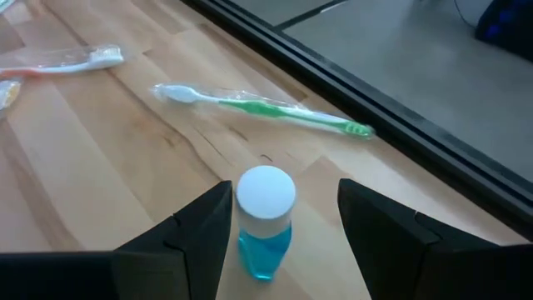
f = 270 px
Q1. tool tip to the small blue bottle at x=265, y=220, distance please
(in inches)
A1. 0.7

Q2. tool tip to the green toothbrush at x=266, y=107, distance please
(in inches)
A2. 5.4

